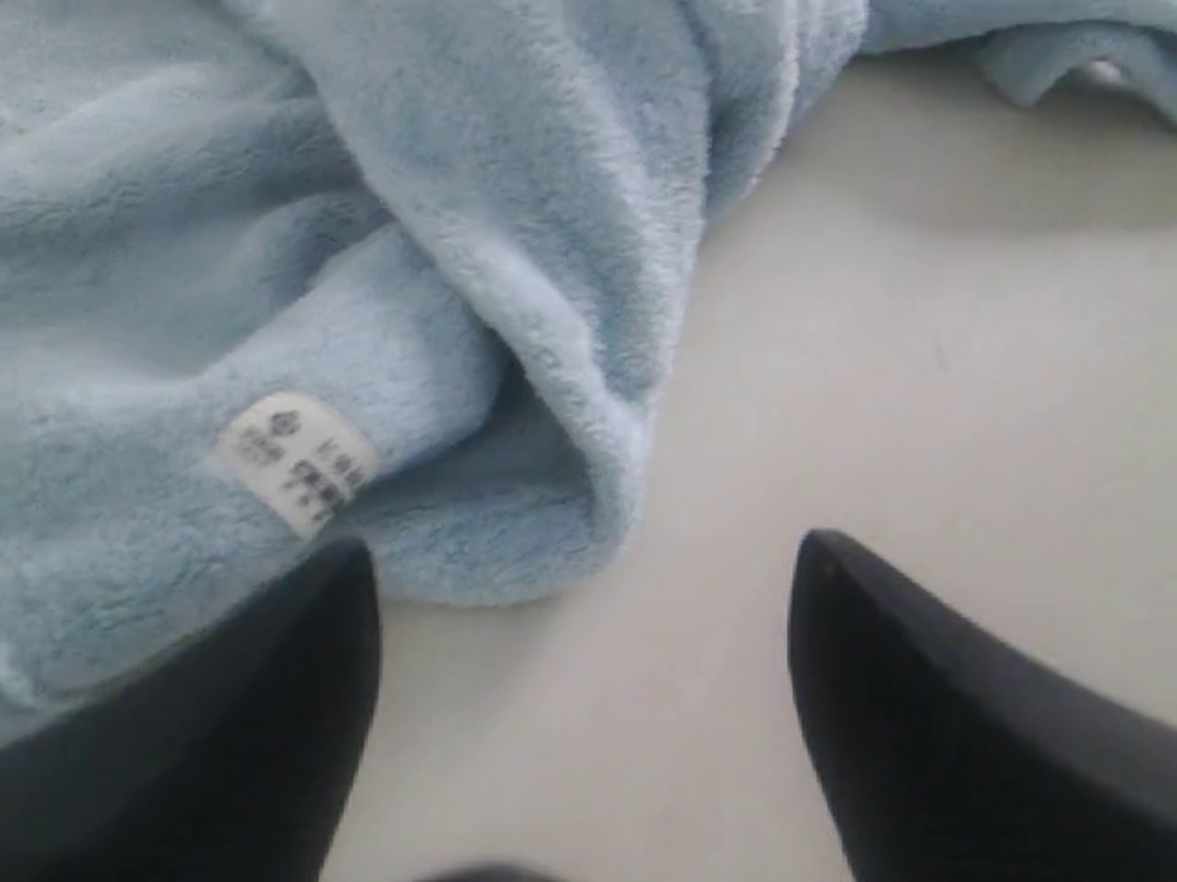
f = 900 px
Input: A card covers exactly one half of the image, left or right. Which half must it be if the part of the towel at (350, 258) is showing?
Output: right
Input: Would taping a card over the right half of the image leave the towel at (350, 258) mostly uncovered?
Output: yes
